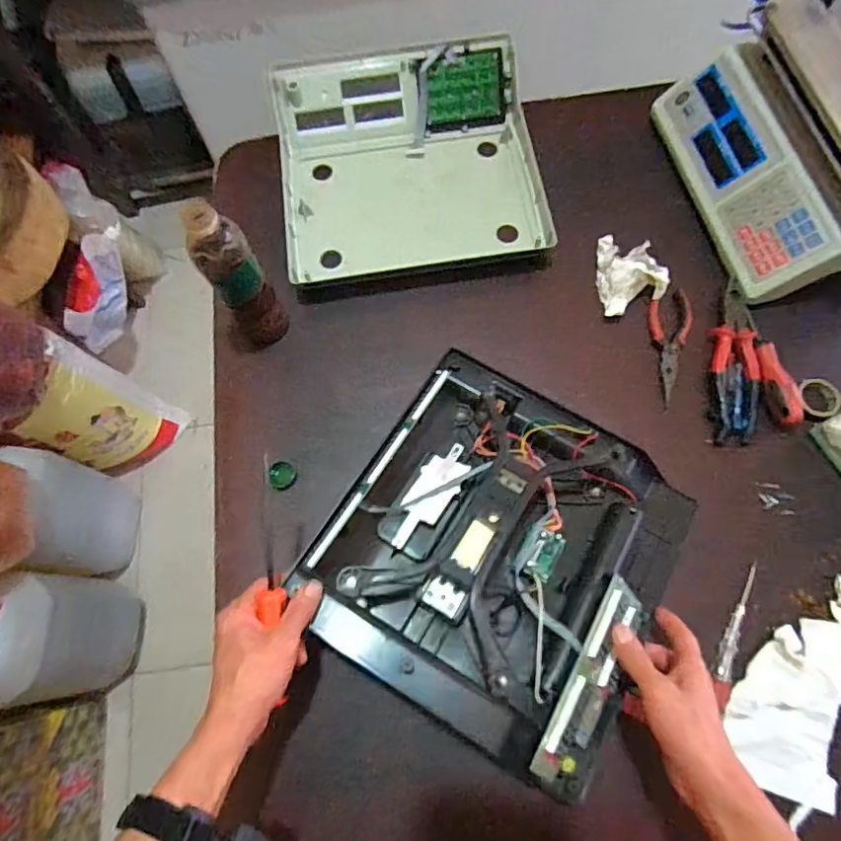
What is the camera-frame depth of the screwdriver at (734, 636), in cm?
56.4
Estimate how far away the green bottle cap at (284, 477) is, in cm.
64.4
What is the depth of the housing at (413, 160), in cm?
74.8
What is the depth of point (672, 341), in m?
0.660
